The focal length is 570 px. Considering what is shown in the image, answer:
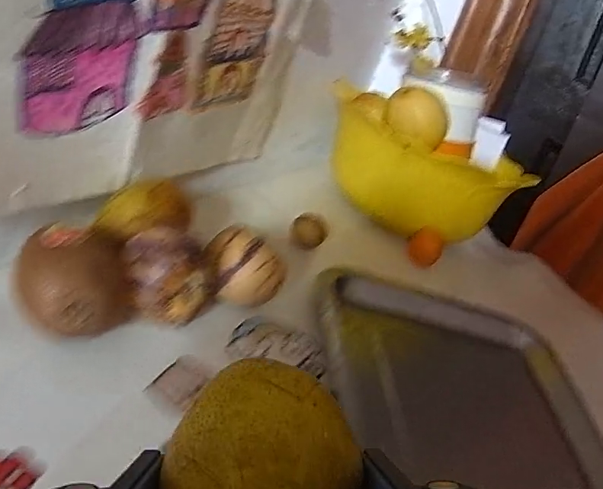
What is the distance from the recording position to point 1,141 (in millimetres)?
243

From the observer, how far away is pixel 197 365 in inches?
10.96

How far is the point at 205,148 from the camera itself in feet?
1.36

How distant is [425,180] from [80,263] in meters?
0.32

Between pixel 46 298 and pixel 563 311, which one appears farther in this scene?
pixel 563 311

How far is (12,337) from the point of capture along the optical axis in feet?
0.79

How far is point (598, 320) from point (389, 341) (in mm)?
341

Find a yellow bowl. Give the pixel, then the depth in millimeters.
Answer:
(424, 183), 482 millimeters

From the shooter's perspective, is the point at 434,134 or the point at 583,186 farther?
the point at 583,186

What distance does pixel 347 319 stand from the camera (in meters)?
0.37

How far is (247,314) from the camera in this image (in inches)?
13.21

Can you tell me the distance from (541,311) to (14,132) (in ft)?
1.56

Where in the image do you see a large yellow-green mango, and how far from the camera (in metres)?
(261,484), 0.111 metres

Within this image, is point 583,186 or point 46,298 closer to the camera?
point 46,298

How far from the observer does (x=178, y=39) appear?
325 mm

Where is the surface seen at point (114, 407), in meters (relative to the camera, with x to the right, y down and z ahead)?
(-0.082, 0.071, 0.231)

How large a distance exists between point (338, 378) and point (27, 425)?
15.6cm

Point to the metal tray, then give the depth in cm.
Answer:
(469, 400), 34.2 cm

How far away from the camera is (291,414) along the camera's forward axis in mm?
126

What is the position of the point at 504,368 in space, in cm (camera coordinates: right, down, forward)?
(15.0, 8.7, 39.0)

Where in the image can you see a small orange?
(425, 247)
